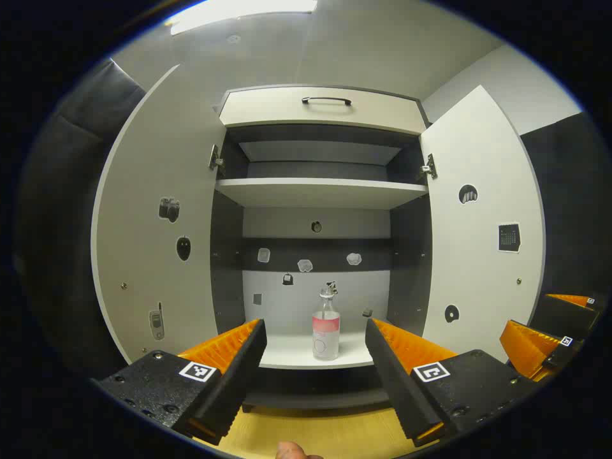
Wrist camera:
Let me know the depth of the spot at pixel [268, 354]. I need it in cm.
38.9cm.

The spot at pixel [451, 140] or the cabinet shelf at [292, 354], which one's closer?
The spot at pixel [451, 140].

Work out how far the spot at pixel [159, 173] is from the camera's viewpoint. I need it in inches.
8.0in.

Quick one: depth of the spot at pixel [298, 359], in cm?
37.1cm.

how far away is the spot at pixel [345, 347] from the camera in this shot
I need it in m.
0.420m.

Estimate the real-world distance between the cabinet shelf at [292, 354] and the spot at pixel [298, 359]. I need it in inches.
1.2in.

